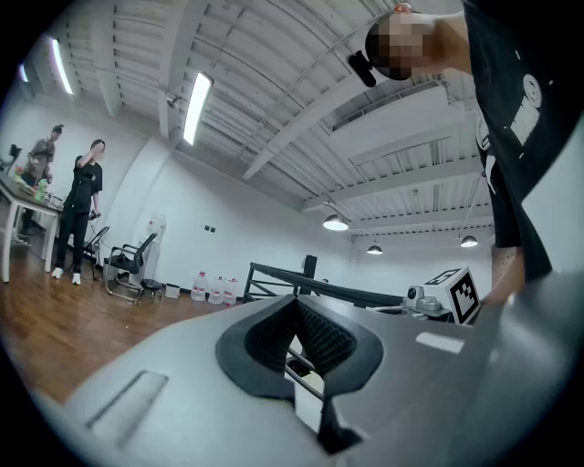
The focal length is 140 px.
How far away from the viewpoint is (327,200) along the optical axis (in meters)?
3.54

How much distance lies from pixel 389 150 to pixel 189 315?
397.9 centimetres

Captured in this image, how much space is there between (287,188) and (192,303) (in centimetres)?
339.0

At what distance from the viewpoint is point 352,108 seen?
4.863 ft

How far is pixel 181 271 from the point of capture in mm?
2107

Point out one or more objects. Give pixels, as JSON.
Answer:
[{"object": "ceiling", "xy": [302, 99]}, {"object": "black railing", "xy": [323, 285]}]

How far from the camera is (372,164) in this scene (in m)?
2.21

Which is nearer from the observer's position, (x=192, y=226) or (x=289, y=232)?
(x=192, y=226)

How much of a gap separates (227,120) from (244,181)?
147.4 centimetres

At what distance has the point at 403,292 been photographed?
3.35 m

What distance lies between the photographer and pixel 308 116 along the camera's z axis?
149.5cm

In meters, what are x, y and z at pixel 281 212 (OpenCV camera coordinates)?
(-0.369, -0.514, 3.981)

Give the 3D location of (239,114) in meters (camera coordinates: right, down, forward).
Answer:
(-0.883, -1.881, 1.746)

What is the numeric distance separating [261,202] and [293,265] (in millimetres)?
2079

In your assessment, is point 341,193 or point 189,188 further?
point 341,193

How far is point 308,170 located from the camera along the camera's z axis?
2.81 metres

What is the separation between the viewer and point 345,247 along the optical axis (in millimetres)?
4966

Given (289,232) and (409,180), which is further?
(289,232)
